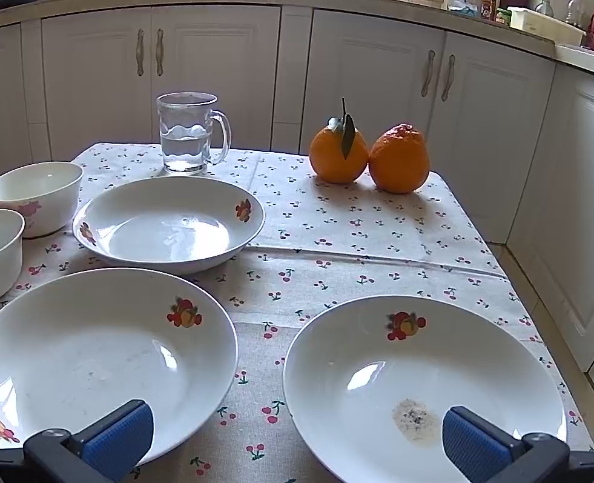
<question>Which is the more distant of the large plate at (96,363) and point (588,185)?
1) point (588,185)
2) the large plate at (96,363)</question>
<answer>1</answer>
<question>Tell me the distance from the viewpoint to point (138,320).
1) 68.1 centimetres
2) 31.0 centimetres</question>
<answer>2</answer>
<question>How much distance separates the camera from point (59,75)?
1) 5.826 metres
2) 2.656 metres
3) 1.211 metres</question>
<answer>3</answer>
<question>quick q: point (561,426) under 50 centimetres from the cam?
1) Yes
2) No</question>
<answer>1</answer>
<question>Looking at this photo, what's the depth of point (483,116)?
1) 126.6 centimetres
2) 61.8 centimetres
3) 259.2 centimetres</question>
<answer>1</answer>
